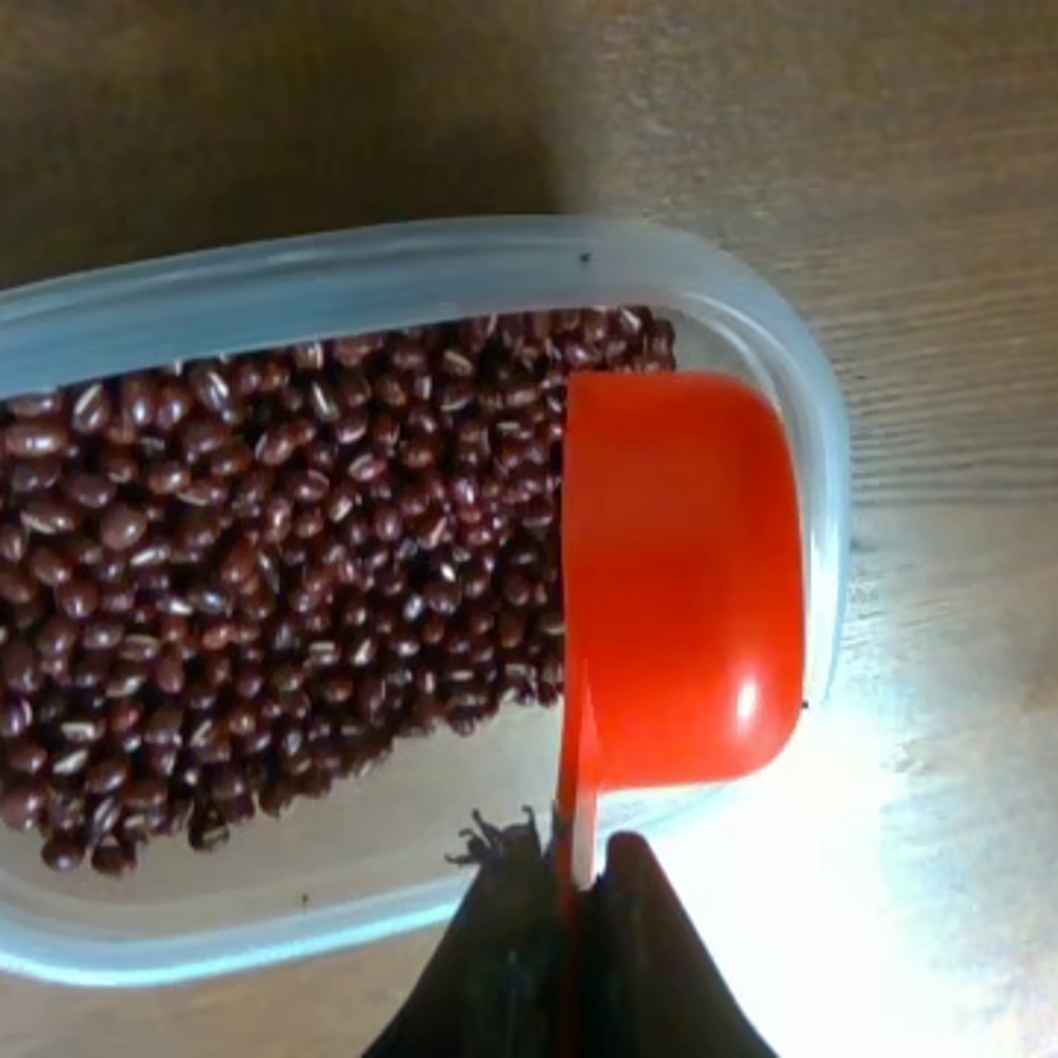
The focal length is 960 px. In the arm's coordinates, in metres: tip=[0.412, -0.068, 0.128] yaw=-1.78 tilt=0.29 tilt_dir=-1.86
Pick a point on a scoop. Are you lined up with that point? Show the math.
Scoop: at (686, 556)
Spot straight below the gripper: (443, 496)
Error right in the image ≈ 0.019 m
Error up in the image ≈ 0.021 m (measured parallel to the ground, though from here the point appears below the landing spot)
Image right, in the arm's axes = (cos(yaw), sin(yaw)) = (cos(-1.78), sin(-1.78)) = (-0.208, -0.978)
Image up, in the arm's axes = (-sin(yaw), cos(yaw)) = (0.978, -0.208)
Move = error right × image right + error up × image up = 0.019 × (-0.208, -0.978) + 0.021 × (0.978, -0.208) = (0.017, -0.023) m
Goal = tip + move = (0.412, -0.068) + (0.017, -0.023) = (0.429, -0.091) m
Distance to move = √(0.017² + (-0.023)²) = 0.029 m
Lined up (within 0.02 m)? 0.029 ≥ 0.02, so no
